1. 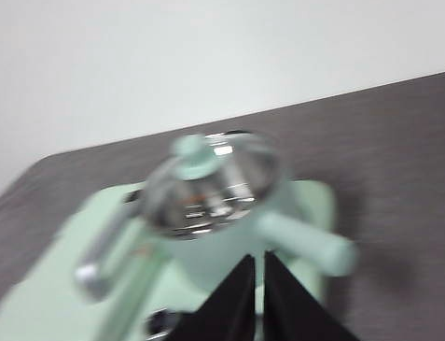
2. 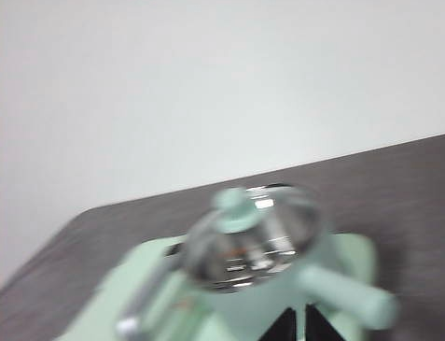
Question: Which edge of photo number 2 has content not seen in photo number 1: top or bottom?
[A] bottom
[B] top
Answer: B

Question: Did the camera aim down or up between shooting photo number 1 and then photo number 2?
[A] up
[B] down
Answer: A

